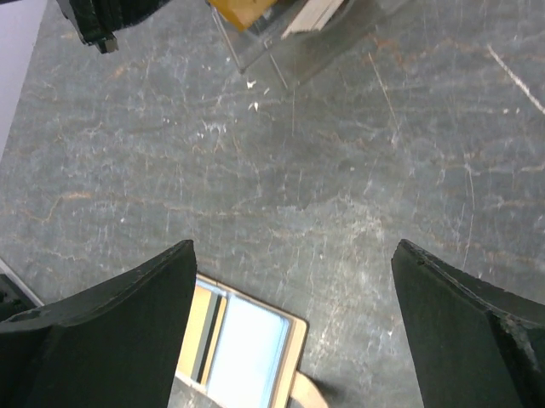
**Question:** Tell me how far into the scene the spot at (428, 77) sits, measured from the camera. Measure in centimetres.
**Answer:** 26.9

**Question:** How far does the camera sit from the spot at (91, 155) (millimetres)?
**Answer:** 511

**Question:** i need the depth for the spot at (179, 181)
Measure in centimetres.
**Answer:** 40.8

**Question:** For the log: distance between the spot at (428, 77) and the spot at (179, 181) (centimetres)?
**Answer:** 26.8

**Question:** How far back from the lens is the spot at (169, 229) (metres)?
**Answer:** 0.407

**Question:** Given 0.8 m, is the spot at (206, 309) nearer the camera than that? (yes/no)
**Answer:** Yes.

